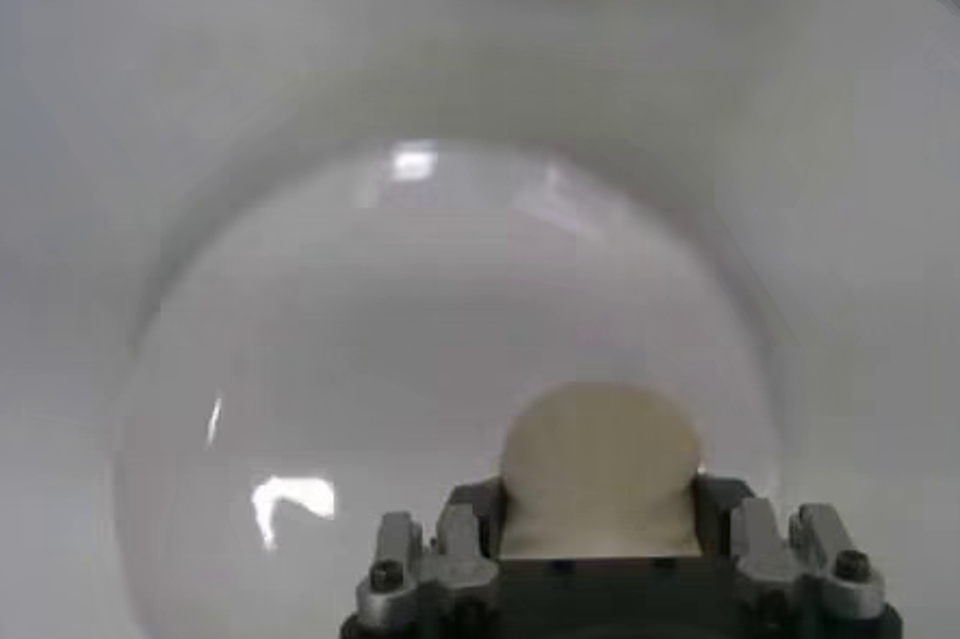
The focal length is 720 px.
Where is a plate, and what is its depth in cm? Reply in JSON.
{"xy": [319, 429], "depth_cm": 35.4}
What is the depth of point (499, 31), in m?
0.38
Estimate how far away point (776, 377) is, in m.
0.39
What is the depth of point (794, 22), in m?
0.40
